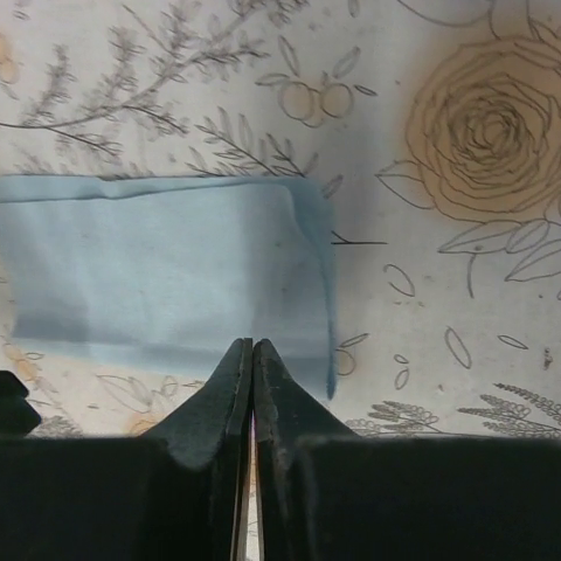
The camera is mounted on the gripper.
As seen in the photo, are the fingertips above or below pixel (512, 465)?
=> Above
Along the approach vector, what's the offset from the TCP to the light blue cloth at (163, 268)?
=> 3.2 cm
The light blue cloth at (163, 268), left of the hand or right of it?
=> Left
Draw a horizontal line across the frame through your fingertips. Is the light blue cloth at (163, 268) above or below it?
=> Above
